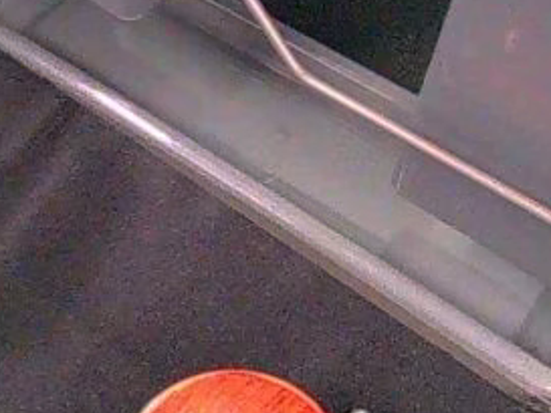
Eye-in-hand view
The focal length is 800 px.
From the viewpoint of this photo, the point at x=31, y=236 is 252 mm away.
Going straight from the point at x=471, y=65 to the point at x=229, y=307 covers 110 mm.
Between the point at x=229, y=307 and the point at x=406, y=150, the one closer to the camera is the point at x=406, y=150.
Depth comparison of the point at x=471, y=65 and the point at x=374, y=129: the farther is the point at x=374, y=129.
